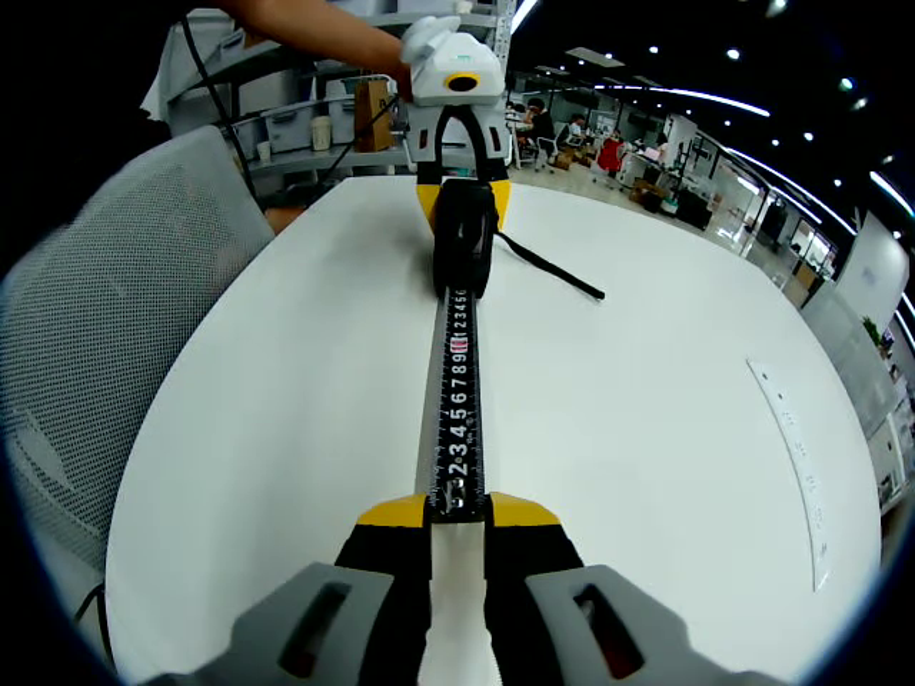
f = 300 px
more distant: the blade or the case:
case
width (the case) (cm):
4.5
